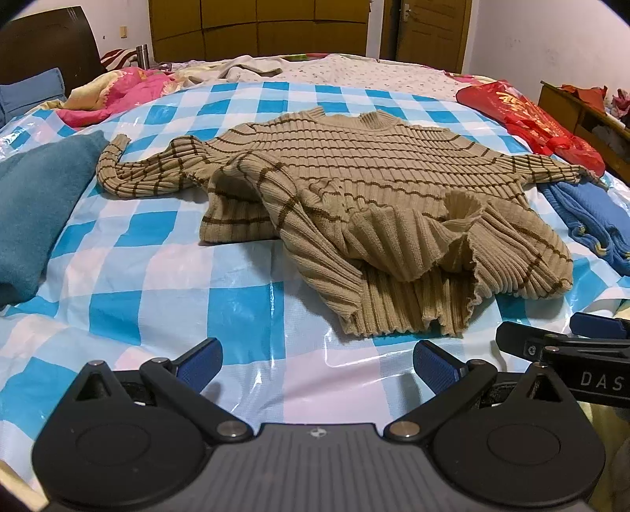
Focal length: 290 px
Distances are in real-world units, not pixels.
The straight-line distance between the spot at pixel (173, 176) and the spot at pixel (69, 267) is 5.8 inches.
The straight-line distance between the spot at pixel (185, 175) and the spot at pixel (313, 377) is 9.3 inches.
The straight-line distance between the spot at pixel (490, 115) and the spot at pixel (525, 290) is 21.6 inches.
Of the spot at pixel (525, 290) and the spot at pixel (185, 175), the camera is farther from the spot at pixel (185, 175).
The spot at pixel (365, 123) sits 16.4 inches from the camera.
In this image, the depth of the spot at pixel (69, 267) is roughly 8.3 inches.
